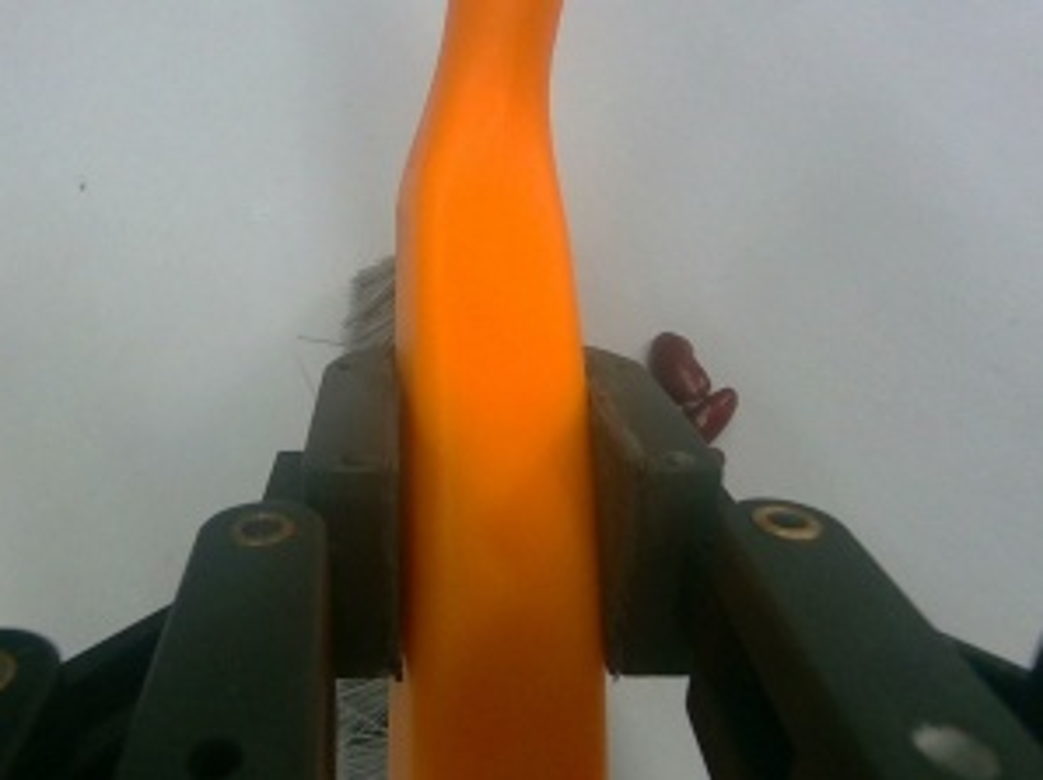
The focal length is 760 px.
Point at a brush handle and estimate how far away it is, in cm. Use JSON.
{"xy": [498, 774], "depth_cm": 8.1}
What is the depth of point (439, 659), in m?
0.083
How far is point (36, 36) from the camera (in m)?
0.195
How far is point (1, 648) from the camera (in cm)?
6.3
